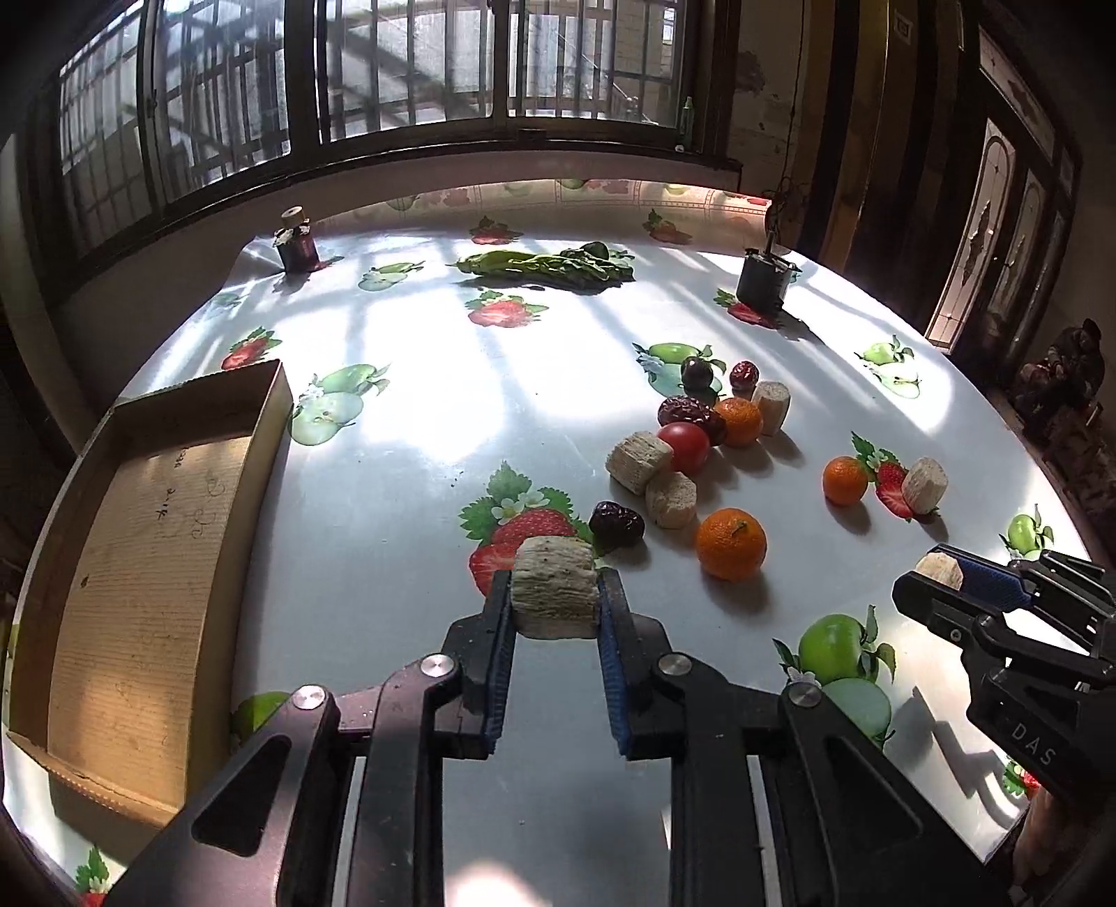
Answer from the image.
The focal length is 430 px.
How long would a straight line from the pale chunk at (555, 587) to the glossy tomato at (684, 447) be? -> 15.3 cm
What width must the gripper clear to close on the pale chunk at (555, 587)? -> 2.1 cm
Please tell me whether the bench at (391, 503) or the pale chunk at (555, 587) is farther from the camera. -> The bench
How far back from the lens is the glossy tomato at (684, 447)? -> 23.1 cm
